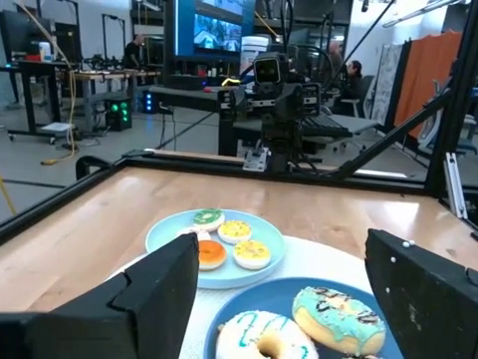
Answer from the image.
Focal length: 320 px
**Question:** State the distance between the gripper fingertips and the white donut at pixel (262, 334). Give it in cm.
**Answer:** 18.7

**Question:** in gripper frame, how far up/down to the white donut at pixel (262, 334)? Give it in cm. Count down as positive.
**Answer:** 15.2

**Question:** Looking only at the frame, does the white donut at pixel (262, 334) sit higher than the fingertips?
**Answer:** no

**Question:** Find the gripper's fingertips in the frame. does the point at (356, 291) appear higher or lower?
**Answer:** lower

